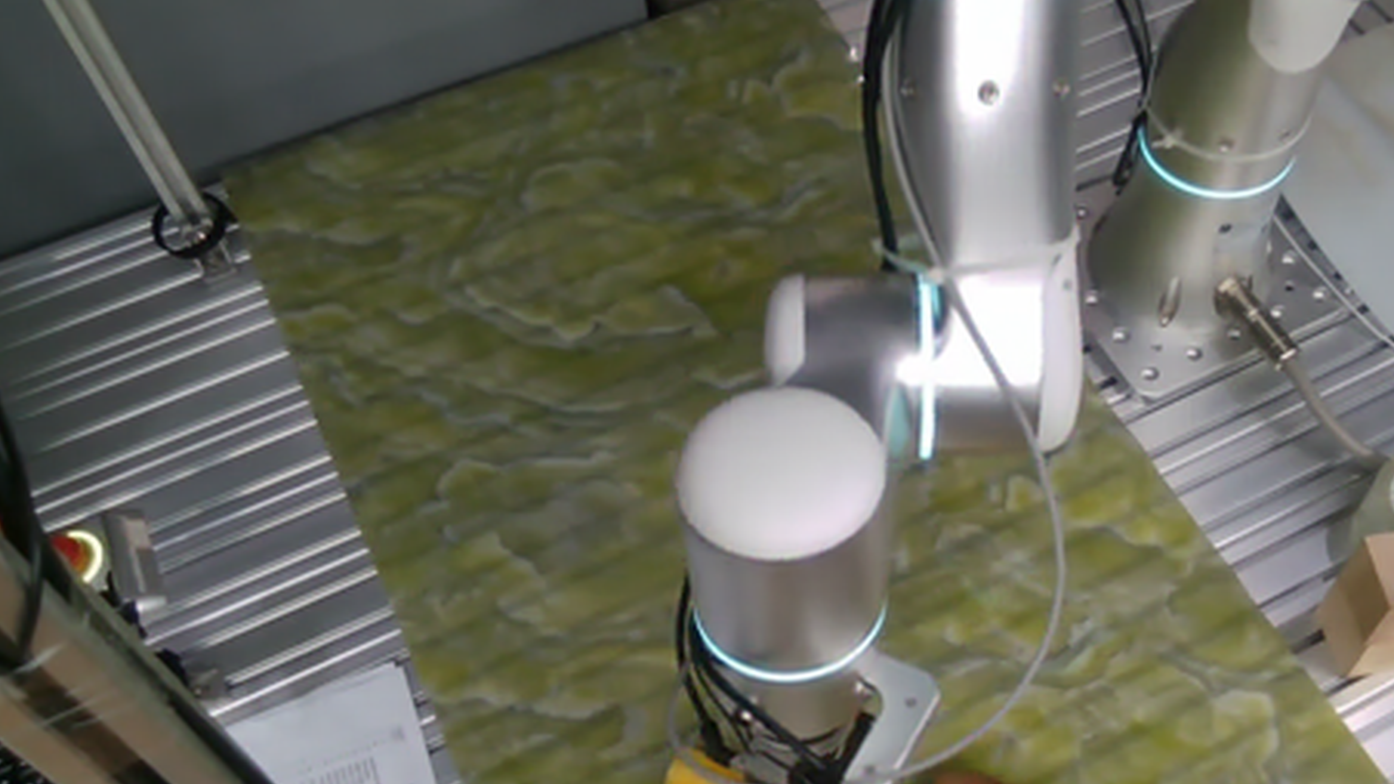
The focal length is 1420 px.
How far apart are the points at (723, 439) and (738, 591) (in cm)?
8.0
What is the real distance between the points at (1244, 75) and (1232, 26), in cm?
4.1
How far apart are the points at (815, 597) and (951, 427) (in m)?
0.131
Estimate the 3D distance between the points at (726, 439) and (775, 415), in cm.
2.4
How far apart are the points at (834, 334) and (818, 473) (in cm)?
12.3
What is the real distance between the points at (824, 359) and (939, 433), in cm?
11.7
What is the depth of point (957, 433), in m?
0.730
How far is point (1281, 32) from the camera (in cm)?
96.7
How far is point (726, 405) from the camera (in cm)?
61.0
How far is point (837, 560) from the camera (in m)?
0.631
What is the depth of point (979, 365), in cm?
71.2
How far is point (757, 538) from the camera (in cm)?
60.5
